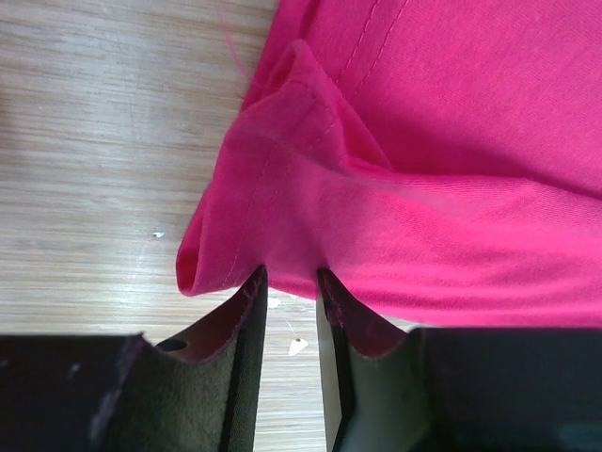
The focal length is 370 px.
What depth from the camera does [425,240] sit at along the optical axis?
0.468ft

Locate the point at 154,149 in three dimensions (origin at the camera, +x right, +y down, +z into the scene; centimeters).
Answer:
(-4.4, -2.3, 10.9)

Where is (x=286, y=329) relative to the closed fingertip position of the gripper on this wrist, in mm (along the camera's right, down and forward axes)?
(-4, 31, 31)

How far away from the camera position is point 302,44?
0.301 feet

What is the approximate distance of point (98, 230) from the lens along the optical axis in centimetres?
12.7

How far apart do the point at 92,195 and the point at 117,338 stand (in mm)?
100

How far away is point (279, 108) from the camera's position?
3.82 inches

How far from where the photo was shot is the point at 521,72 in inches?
4.13

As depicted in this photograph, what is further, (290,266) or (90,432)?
(290,266)

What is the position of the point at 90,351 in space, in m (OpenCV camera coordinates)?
(-0.019, 0.011, 0.033)

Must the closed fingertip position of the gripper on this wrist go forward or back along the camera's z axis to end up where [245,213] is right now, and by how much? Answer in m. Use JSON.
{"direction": "back", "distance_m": 0.025}

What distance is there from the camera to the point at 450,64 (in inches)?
3.98

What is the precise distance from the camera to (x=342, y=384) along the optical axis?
2.62 inches

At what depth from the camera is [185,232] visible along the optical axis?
0.132 meters

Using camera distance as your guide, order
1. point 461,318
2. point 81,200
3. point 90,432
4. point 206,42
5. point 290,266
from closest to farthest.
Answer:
point 90,432 < point 206,42 < point 81,200 < point 290,266 < point 461,318

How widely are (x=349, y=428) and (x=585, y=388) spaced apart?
0.152ft

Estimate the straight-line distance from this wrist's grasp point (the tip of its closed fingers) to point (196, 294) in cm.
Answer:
3.8

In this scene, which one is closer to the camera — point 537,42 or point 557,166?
point 537,42

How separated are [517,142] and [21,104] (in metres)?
0.147

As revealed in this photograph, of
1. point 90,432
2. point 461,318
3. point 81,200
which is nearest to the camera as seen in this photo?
point 90,432

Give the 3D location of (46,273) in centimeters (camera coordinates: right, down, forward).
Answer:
(-9.7, 1.7, 13.8)

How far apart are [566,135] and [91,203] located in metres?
0.157

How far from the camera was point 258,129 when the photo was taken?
0.103 meters

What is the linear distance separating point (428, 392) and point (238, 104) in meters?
0.090

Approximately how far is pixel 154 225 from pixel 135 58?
56 mm

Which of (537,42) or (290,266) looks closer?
(537,42)

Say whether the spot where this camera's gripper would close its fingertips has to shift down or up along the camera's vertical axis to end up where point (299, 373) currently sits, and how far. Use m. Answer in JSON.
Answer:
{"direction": "down", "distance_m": 0.066}
